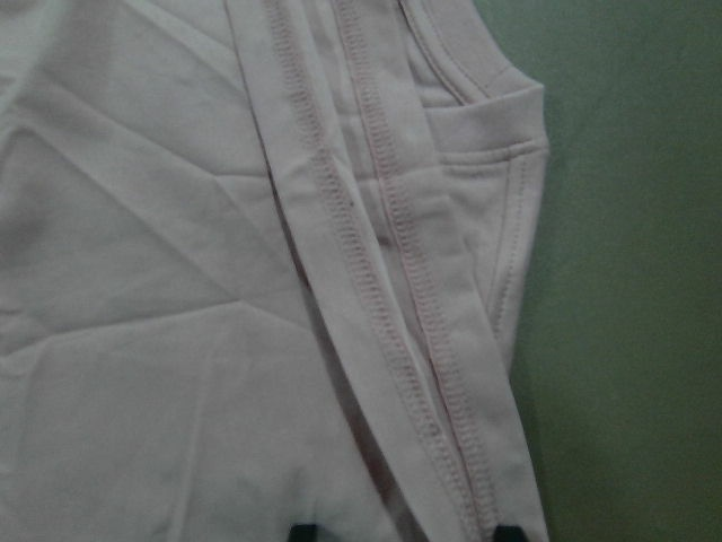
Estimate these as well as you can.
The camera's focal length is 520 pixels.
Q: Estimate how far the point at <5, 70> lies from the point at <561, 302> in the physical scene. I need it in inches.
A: ~8.0in
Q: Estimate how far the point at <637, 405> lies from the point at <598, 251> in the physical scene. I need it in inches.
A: ~1.9in
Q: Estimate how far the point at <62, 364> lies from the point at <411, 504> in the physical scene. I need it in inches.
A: ~4.4in
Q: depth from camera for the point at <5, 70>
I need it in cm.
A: ~18.0cm
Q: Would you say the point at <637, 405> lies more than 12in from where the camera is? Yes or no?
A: no
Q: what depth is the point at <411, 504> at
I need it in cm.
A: ~14.8cm
